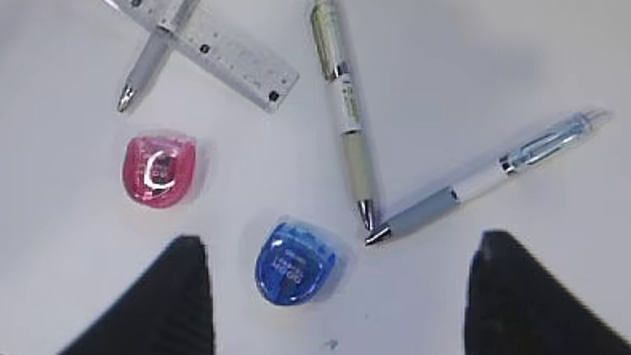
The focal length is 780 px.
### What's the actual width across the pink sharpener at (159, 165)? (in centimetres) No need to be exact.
about 4 cm

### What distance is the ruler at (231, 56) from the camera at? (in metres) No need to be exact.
about 0.47 m

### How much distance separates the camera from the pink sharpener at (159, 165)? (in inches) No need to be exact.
about 17 in

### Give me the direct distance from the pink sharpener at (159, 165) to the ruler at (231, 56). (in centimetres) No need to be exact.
about 8 cm

